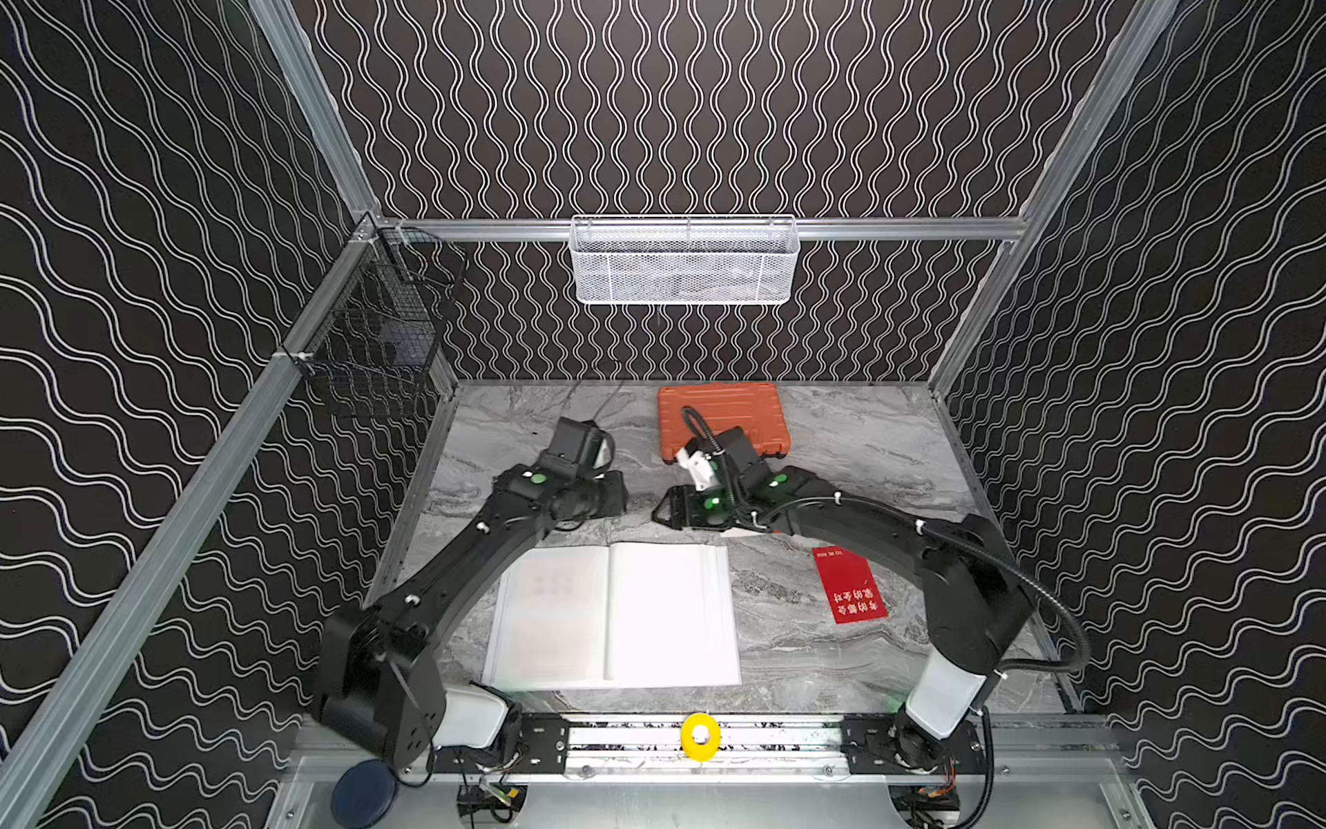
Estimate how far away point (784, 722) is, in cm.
79.2
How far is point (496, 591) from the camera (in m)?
0.910
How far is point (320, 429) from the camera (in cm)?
81.2
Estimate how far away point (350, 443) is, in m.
0.906
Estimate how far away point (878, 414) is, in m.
1.180
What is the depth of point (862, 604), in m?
0.899
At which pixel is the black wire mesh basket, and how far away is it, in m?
(389, 313), 1.051 m
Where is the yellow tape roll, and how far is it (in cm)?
(700, 751), 74.7 cm
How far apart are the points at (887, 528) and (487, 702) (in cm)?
50.8
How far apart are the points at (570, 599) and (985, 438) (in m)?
0.911
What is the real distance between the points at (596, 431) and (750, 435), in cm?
47.4
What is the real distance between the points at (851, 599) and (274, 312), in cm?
100.6
